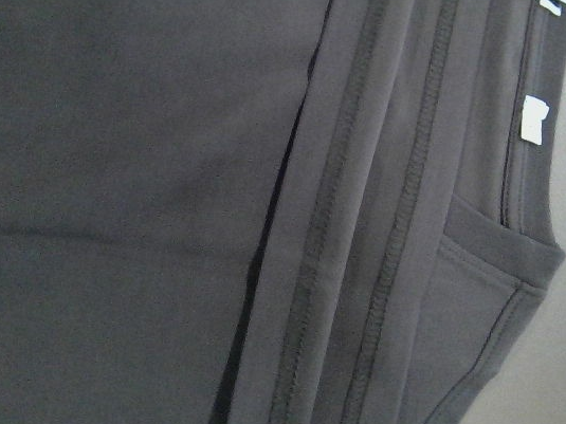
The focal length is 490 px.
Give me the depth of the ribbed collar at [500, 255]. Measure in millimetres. approx. 203 millimetres
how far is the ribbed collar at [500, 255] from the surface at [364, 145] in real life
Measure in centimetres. approx. 7.6 centimetres
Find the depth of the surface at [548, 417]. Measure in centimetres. approx. 21.1 centimetres
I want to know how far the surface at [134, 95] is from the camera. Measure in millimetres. approx. 167 millimetres
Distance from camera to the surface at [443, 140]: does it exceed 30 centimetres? no
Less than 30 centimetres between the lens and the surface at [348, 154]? yes
